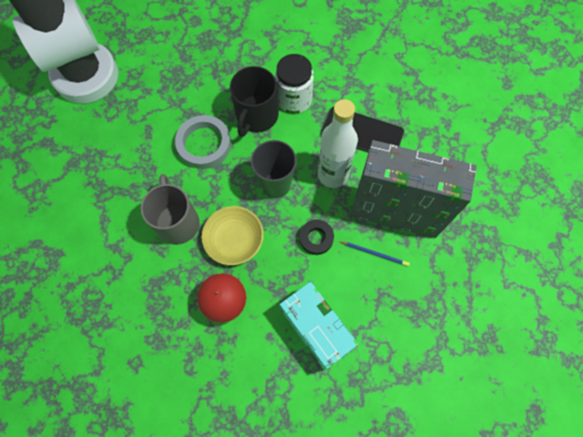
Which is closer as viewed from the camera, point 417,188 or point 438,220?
point 417,188

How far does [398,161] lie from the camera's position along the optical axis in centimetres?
72.2

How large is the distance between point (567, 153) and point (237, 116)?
0.645m

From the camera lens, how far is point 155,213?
2.861 feet

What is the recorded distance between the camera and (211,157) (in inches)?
35.88

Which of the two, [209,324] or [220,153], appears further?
[220,153]

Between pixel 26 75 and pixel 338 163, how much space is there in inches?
27.28

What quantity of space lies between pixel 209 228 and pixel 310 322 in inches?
10.07

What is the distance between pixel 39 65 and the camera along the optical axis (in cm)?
85.6

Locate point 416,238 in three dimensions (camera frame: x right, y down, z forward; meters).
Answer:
(0.229, 0.038, 0.880)

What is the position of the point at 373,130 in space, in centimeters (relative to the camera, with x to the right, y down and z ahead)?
(16.2, -17.3, 94.5)

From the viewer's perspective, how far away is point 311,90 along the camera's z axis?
92.1cm

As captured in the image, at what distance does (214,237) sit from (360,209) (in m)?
0.268

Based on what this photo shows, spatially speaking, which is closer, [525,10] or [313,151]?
[313,151]

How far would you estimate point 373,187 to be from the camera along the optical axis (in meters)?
0.746

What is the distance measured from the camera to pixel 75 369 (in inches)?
31.96

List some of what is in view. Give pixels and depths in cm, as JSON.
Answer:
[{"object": "bottle", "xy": [338, 147], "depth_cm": 77.1}, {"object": "box", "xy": [412, 189], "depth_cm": 71.9}]

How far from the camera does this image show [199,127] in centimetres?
95.2
